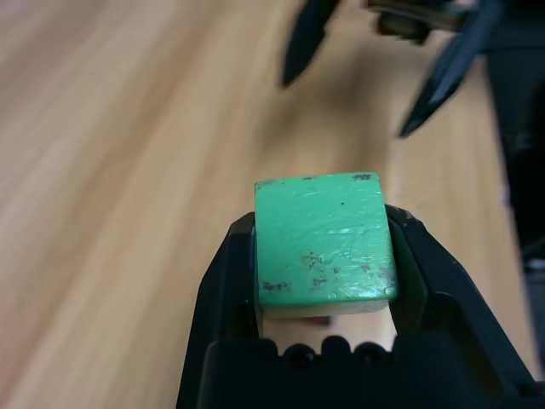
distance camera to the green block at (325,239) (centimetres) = 10.6
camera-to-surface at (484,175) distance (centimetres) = 28.1
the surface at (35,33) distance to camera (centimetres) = 41.0
